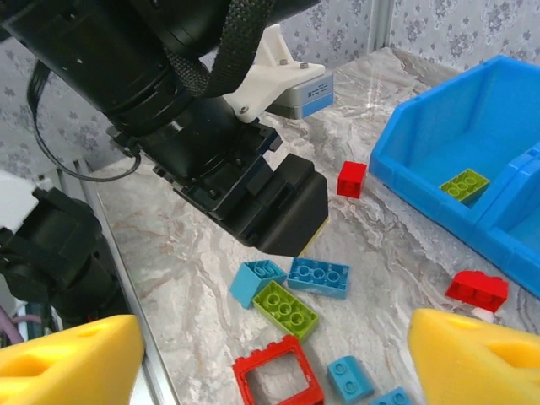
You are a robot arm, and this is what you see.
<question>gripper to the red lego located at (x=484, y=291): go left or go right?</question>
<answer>right</answer>
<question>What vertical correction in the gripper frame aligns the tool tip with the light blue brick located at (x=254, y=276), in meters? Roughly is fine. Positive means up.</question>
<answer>-0.15</answer>
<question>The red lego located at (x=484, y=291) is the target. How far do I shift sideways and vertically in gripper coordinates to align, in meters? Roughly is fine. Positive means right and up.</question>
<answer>[0.20, -0.14]</answer>
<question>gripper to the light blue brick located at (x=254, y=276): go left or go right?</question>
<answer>left</answer>
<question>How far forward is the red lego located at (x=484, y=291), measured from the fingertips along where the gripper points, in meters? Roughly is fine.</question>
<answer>0.18</answer>
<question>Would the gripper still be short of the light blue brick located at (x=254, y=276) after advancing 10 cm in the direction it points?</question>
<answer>yes</answer>
